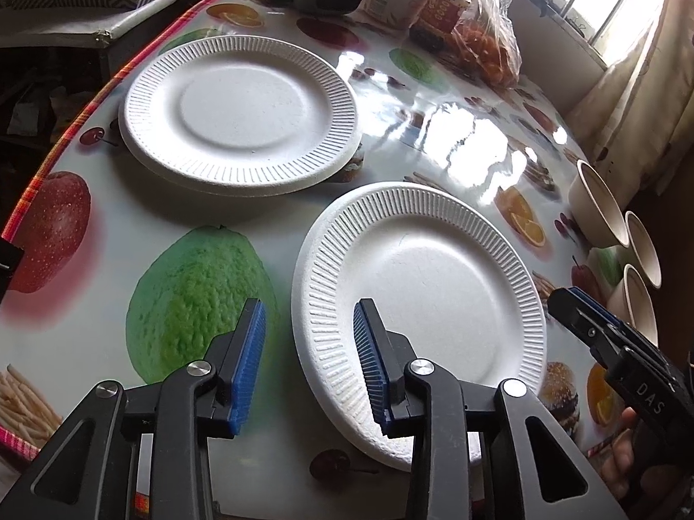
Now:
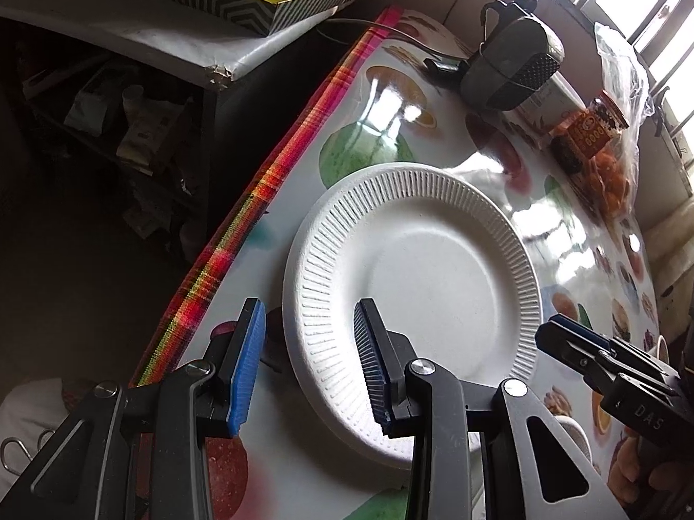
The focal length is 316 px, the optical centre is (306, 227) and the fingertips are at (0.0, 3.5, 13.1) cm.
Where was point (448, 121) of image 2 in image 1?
[277, 23]
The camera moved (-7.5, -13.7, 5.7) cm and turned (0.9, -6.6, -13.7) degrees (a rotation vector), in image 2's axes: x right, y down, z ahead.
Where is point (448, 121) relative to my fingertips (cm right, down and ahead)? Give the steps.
Match in image 1: (277, 23)
Lens distortion: too large to triangulate
Estimated depth ≈ 26.6 cm
Right of the camera ≈ 13.4 cm
Down from the camera ≈ -10.0 cm
From the fingertips = (right, down, depth) − fingertips = (13.4, -10.0, 26.6) − (0.0, 3.5, 13.1) = (13.4, -13.5, 13.5) cm
If I closed now, would that point be between the fingertips? no
